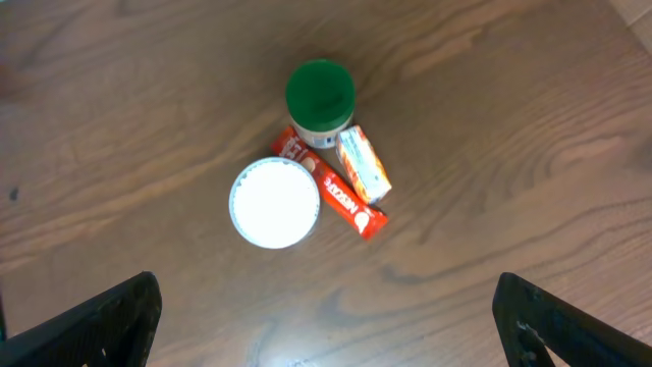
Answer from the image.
how far away is the jar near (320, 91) from the gripper's fingertips in x, y and z? use cm and camera axes x forward, y right, z up, measuring from the fingertips.

[21.2, -0.2, 11.9]

What is the vector from the point where the gripper's fingertips close together to the orange packet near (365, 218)? Camera axes: x forward, y right, z up. Unit: cm.

[25.8, 4.5, -0.4]

